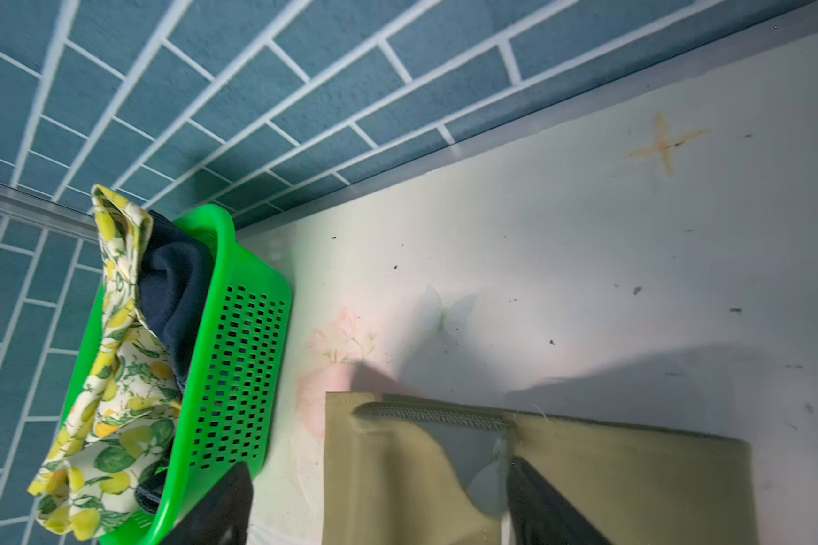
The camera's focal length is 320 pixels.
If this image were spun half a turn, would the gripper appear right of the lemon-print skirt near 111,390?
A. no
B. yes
A
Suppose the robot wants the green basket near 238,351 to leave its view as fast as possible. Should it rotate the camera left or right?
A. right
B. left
A
